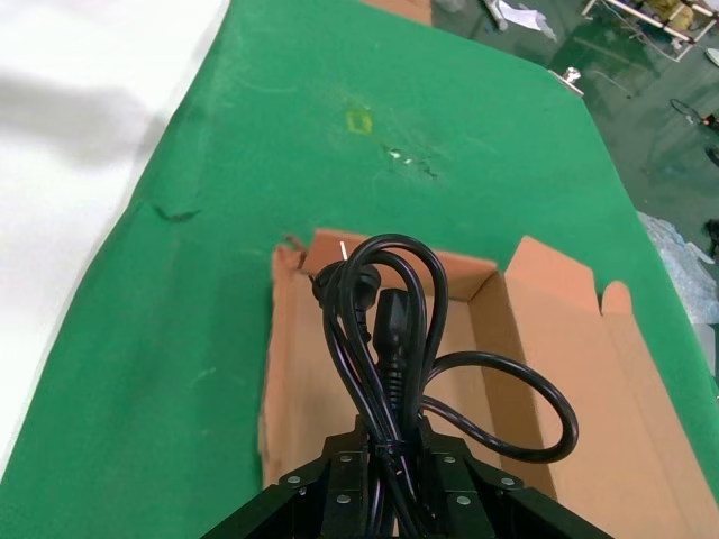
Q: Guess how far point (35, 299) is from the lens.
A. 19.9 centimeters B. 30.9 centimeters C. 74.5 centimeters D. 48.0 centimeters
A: B
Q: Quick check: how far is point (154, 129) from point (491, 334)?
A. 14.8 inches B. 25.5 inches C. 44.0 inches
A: A
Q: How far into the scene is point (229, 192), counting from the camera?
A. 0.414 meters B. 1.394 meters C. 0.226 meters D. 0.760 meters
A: A
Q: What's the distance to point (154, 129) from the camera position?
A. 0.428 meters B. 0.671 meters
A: A
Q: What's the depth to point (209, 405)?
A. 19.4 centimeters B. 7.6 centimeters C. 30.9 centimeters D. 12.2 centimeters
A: C
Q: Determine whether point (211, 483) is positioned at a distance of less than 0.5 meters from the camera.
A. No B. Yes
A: B
